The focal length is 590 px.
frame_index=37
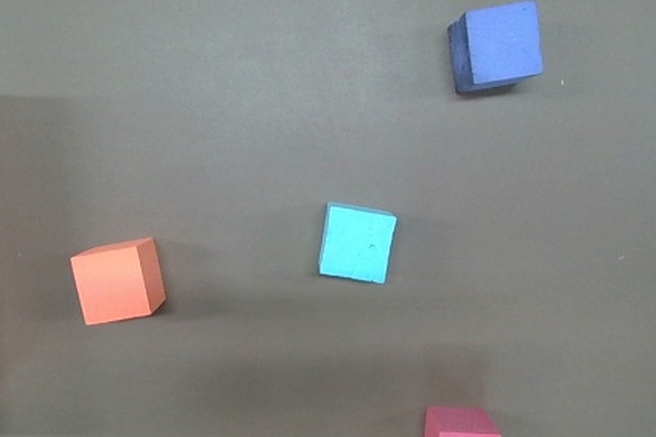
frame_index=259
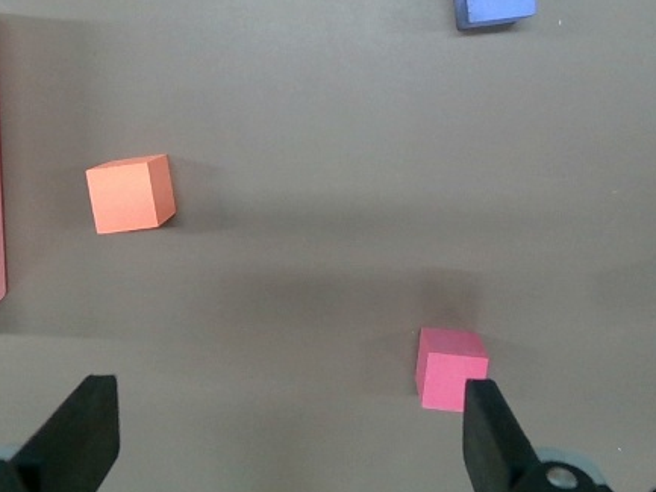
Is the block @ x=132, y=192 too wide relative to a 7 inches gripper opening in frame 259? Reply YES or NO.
NO.
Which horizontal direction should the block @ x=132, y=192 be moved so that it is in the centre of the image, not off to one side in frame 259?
Right.
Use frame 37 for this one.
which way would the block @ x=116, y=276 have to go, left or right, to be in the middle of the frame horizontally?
Right.
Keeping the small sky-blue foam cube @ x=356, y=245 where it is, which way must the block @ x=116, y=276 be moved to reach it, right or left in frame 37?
Right.
